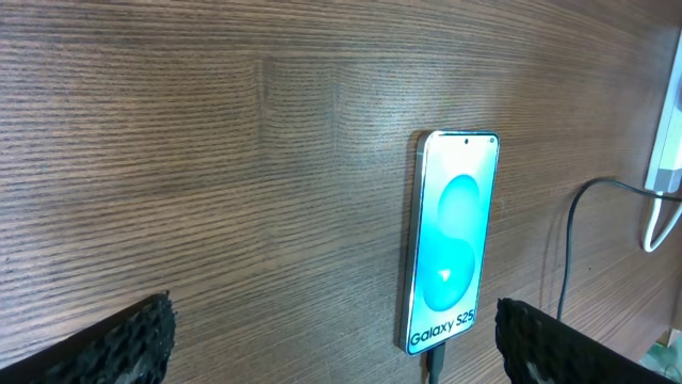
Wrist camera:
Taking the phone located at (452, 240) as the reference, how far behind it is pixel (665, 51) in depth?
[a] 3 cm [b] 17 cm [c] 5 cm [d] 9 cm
[b]
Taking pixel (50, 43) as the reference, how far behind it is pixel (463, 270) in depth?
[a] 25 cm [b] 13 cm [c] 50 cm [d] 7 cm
[b]
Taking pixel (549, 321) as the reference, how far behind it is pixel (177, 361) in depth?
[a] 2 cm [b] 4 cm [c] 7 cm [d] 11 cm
[c]
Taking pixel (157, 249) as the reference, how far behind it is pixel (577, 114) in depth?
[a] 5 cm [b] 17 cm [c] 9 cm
[b]
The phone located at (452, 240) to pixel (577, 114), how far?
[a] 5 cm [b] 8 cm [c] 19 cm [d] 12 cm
[c]
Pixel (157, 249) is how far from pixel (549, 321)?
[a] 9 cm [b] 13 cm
[b]
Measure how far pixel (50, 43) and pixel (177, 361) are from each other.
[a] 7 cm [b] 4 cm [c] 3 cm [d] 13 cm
[d]
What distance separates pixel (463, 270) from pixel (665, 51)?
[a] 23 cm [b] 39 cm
[b]
